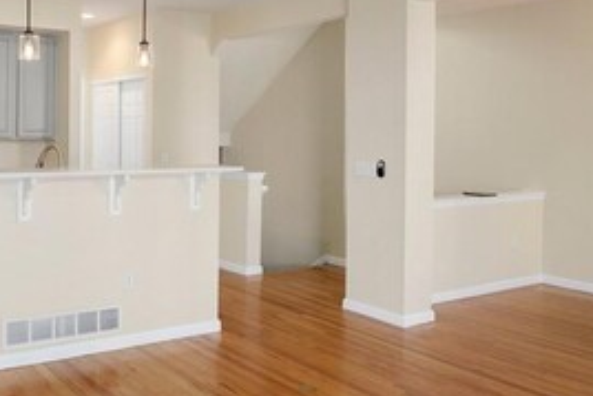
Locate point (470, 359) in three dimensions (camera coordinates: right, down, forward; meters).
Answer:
(1.05, 1.00, 4.64)

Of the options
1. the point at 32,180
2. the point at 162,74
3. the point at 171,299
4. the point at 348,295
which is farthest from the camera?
the point at 162,74

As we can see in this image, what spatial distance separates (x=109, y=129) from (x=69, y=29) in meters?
1.57

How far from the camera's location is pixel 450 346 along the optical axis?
4.89m

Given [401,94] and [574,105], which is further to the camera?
[574,105]

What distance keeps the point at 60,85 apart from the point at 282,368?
3.61 metres

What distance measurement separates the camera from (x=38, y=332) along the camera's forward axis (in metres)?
3.97

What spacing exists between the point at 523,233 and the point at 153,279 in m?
3.90

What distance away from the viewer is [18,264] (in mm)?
3862

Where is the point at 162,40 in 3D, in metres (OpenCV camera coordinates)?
(-1.41, -1.64, 6.71)

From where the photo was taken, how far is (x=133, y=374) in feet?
12.8

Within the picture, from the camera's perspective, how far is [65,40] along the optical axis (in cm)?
601

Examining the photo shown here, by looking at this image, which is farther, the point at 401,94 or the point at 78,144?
the point at 78,144

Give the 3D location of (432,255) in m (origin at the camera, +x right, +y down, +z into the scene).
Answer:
(1.02, 0.43, 5.67)

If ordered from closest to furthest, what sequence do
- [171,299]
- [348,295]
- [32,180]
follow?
[32,180]
[171,299]
[348,295]

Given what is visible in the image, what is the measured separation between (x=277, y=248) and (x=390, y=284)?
3263mm

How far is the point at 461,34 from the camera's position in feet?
24.4

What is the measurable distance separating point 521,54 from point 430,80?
2194mm

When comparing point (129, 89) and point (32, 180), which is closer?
point (32, 180)

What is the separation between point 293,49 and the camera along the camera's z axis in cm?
796

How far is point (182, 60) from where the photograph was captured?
6.84m

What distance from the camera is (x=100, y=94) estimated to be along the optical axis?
7.44 meters

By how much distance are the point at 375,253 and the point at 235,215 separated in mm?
1801
